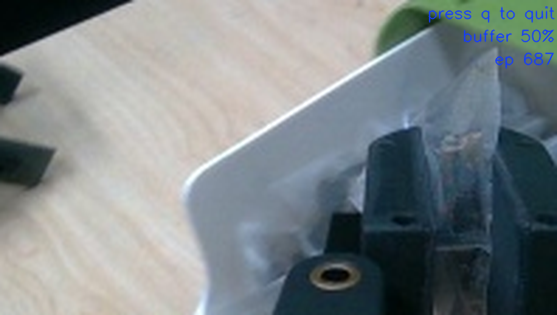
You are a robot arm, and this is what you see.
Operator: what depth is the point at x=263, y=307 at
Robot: 0.202 m or so.
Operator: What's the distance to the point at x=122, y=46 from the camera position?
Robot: I'd estimate 0.466 m.
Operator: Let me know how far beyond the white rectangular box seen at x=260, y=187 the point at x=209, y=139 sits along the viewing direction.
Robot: About 0.172 m further away.
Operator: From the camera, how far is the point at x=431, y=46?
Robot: 0.219 m.
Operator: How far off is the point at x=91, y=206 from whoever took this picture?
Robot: Depth: 0.350 m.
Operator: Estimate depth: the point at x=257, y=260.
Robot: 0.208 m, roughly.
